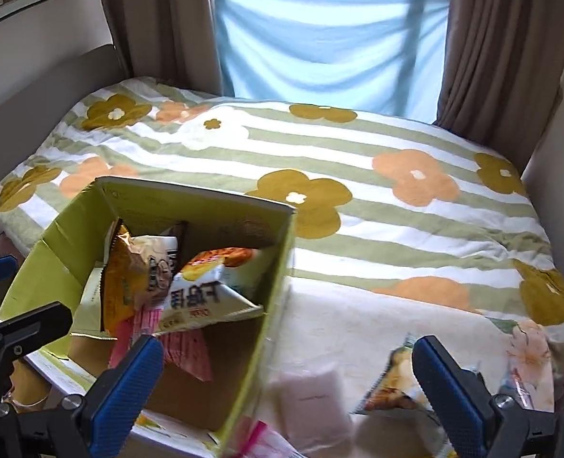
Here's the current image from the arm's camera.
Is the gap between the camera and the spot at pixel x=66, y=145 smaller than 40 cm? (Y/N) N
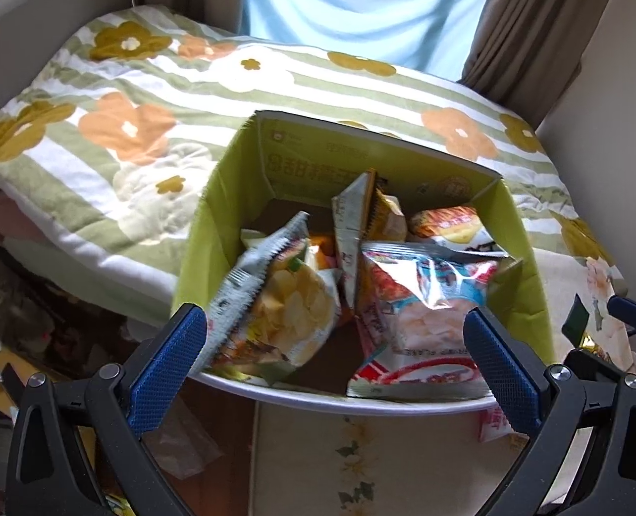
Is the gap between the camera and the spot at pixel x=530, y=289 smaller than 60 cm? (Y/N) Y
